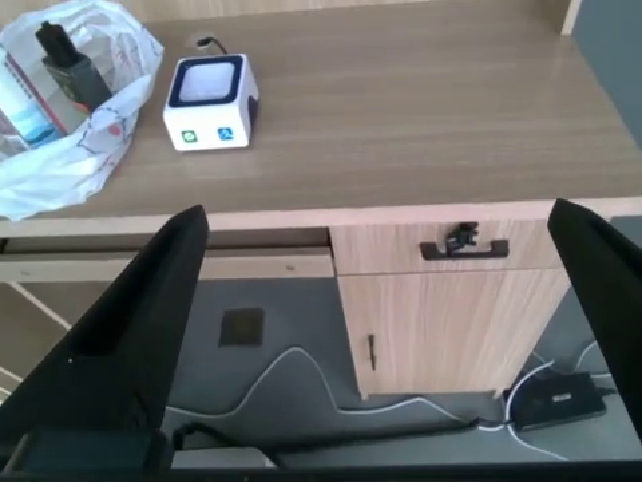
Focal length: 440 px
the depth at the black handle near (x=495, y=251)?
0.527m
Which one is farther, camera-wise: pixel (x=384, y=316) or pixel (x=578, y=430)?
pixel (x=578, y=430)
